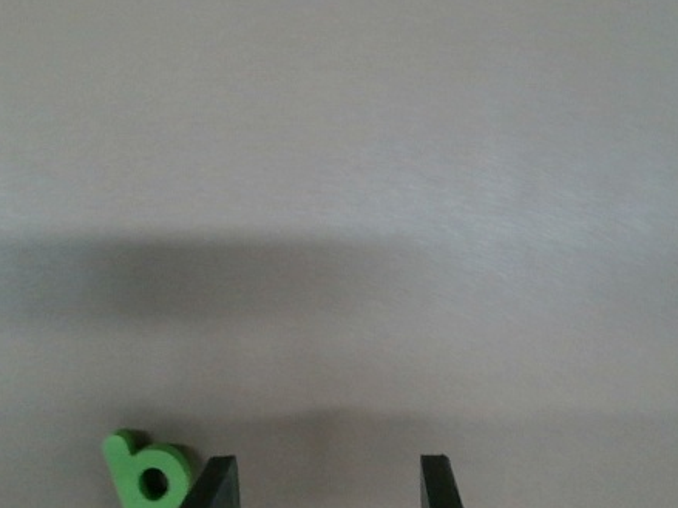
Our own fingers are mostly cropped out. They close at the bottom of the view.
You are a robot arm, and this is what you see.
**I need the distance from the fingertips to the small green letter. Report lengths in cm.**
9

